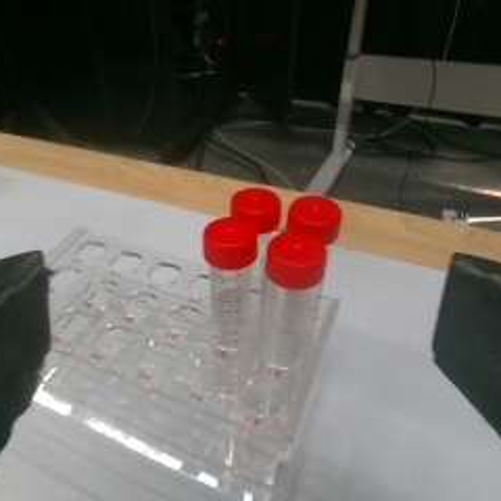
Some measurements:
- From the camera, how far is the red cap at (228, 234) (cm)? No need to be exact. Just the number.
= 17
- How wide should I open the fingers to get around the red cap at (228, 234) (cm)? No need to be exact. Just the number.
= 2
